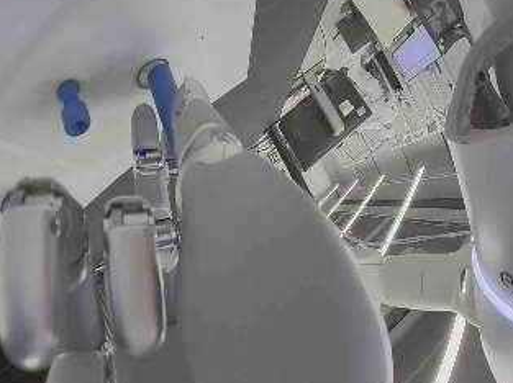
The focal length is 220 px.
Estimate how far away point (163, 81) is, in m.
0.121
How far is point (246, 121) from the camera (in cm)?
39.4
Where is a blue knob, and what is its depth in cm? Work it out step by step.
Position in the image: (74, 112)
Endpoints: (69, 80), (79, 135)
Size in pixels = sqrt((79 - 69)**2 + (135 - 80)**2) = 56 px
Actual size ~ 2.4 cm
Distance = focal length * actual size / size in pixels = 220 * 2.4 / 56 = 9.4 cm
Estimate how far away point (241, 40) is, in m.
0.168
